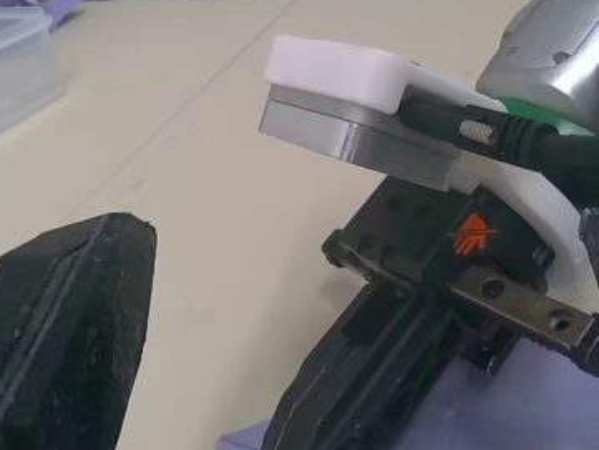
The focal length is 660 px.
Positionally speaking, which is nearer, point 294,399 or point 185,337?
point 294,399

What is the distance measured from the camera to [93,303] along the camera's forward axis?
73 mm

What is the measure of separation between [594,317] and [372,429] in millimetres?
67

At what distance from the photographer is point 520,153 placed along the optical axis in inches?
4.82

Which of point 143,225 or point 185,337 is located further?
point 185,337

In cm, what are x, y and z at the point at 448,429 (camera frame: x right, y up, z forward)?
(4.5, -6.2, 20.2)

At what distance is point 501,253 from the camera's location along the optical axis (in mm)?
175

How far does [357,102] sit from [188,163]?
0.255 m

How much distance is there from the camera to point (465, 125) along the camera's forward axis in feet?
0.419

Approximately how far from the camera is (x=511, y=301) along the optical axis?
16.3 centimetres

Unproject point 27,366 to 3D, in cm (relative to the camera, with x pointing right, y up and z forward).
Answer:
(-2.5, -1.3, 6.2)

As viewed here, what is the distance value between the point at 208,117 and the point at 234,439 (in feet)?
0.839

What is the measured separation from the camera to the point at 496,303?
0.165 metres

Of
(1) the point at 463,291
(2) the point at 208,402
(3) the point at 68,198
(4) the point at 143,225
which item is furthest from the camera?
(3) the point at 68,198

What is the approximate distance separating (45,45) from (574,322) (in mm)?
446

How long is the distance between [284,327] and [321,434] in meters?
0.075

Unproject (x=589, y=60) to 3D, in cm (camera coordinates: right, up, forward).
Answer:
(8.3, 4.7, 18.1)

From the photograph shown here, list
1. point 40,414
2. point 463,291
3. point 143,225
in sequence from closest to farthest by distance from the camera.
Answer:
point 40,414 < point 143,225 < point 463,291

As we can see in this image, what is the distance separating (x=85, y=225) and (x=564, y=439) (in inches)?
6.34

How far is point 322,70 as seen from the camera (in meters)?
0.139

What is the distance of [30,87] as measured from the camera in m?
0.478

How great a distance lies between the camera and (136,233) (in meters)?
0.093

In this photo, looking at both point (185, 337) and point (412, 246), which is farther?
point (185, 337)
